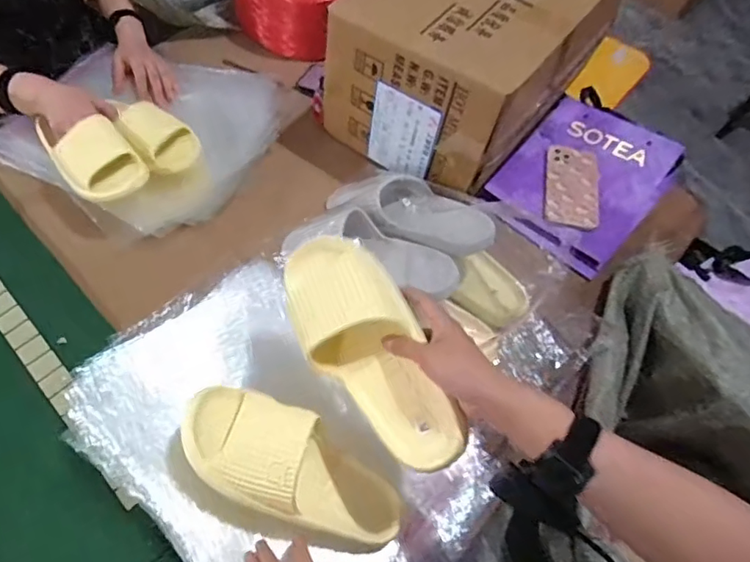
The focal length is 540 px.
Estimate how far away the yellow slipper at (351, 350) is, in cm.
53.5
